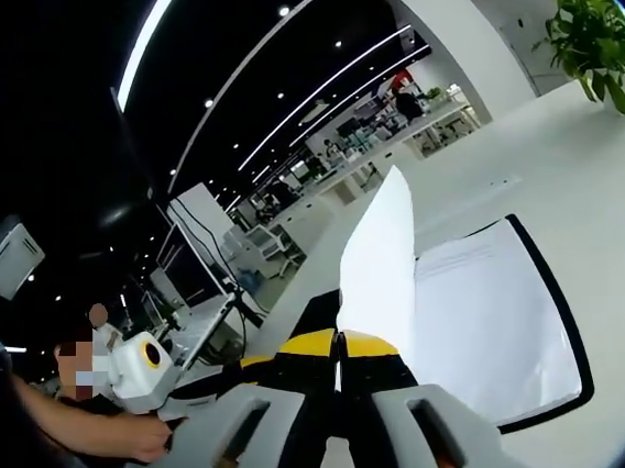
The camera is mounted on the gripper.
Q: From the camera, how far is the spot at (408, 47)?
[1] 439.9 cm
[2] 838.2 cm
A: 1
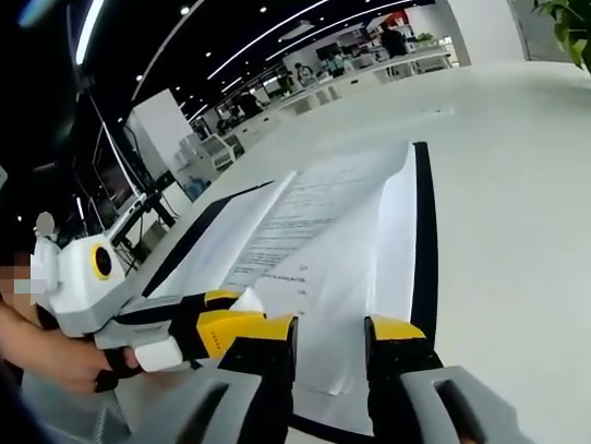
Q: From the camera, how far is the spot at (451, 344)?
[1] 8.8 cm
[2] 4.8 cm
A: 1
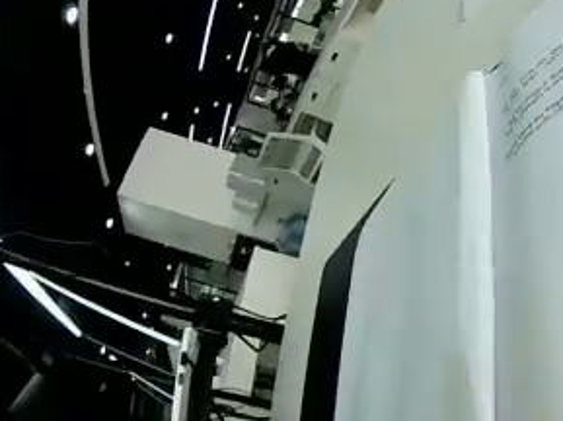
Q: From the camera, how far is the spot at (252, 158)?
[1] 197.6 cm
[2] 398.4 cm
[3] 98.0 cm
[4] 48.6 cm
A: 2
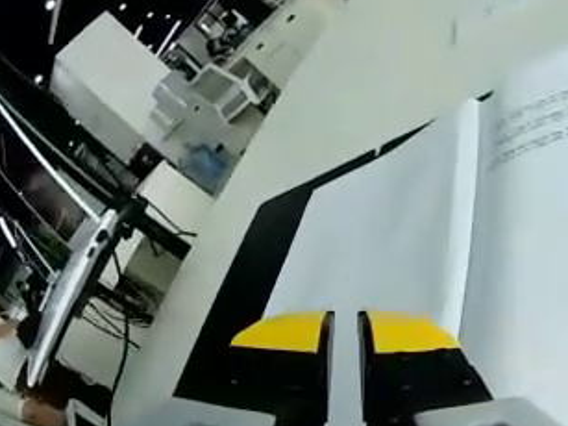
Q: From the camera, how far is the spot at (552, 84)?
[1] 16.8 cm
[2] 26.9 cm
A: 1
